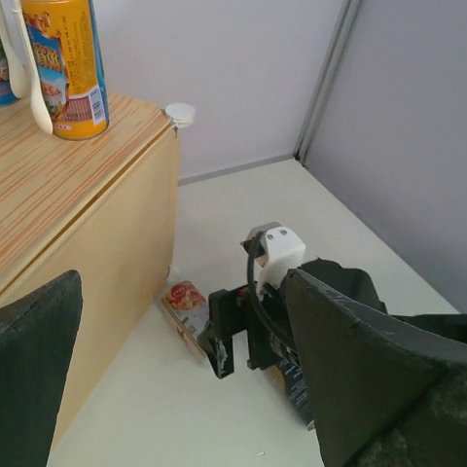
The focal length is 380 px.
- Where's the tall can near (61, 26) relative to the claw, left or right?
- left
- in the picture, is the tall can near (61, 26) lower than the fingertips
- no
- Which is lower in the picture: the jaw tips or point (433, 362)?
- point (433, 362)
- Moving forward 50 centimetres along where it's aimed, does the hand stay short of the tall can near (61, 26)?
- no
